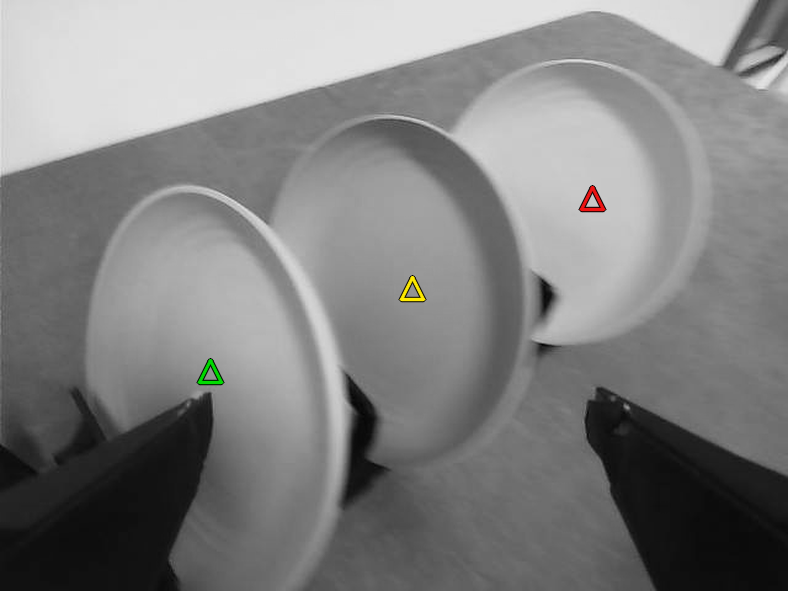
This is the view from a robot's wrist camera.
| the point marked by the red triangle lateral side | right |
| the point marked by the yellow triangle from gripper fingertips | 9 inches |
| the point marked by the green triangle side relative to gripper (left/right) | left |
